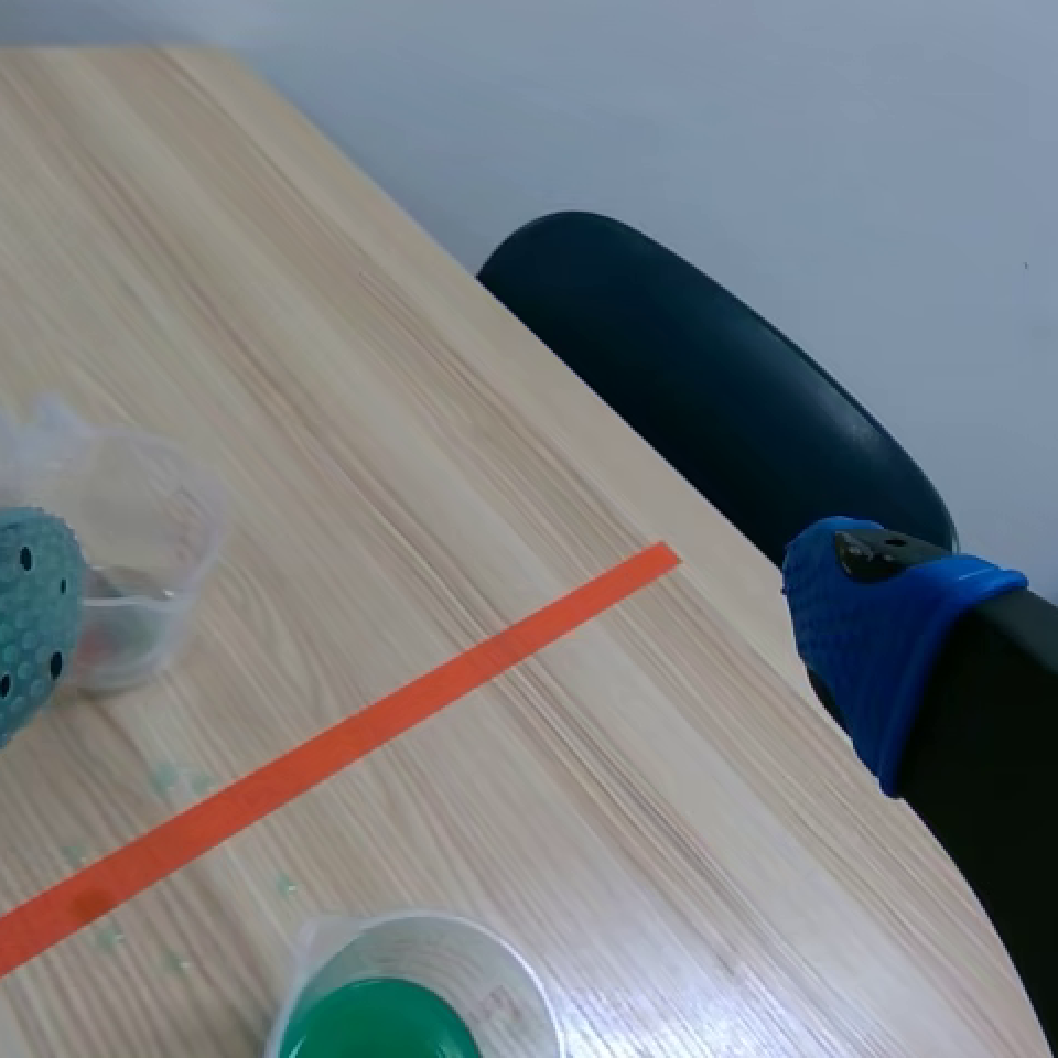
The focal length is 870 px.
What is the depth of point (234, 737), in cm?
39.0
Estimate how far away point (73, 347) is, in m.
0.51
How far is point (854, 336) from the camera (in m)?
1.16
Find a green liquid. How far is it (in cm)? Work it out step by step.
Position in the image: (380, 1015)
Edges: (292, 1018), (459, 1018)
Size in pixels = 459 - 292 = 167 px
Physical size ~ 6.1 cm
Depth = focal length * physical size / size in pixels = 870 * 6.1 / 167 = 31.8 cm
